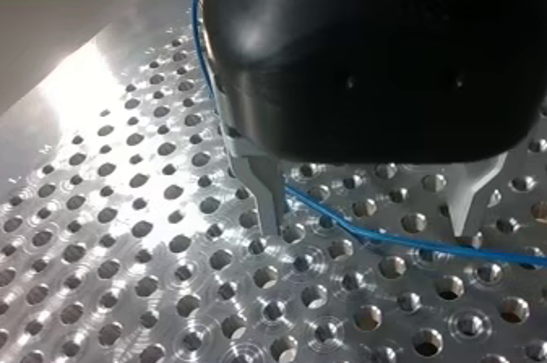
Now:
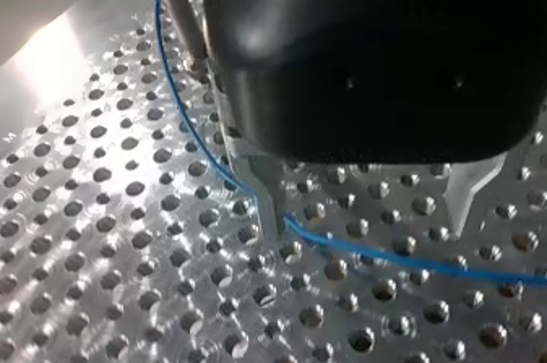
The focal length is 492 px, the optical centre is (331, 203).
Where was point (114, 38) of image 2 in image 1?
[149, 51]
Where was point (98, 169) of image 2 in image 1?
[134, 175]
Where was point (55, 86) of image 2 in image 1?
[92, 98]
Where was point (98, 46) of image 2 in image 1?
[133, 59]
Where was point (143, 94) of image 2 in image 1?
[180, 102]
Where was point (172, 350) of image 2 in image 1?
[214, 359]
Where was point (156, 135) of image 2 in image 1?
[194, 139]
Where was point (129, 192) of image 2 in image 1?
[166, 195]
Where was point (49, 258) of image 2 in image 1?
[81, 265]
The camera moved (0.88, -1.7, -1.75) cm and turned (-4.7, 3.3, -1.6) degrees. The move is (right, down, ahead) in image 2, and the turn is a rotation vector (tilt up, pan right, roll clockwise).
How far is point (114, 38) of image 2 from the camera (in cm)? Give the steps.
Match in image 1: (149, 51)
Lens distortion: small
Corrected for the turn = (149, 51) rotated by (4.7, -3.3, 1.6) degrees = (115, -4)
Disparity in y = -4 - 38 = -42 px
Pixels from centre = -4 - 203 = -207 px
Depth = (focal length × move down - pixels from centre × move ahead) / disparity = (492 × (-1.7) - (-207) × (-1.75)) / (-42) = (-836.4 - 362.25) / (-42) = -1198.65 / (-42) = 28.5 cm
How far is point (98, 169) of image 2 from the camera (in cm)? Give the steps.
Match in image 1: (134, 175)
Lens distortion: small
Corrected for the turn = (134, 175) rotated by (4.7, -3.3, 1.6) degrees = (100, 127)
Disparity in y = 127 - 169 = -42 px
Pixels from centre = 127 - 203 = -76 px
Depth = (focal length × move down - pixels from centre × move ahead) / disparity = (492 × (-1.7) - (-76) × (-1.75)) / (-42) = (-836.4 - 133) / (-42) = -969.4 / (-42) = 23.1 cm
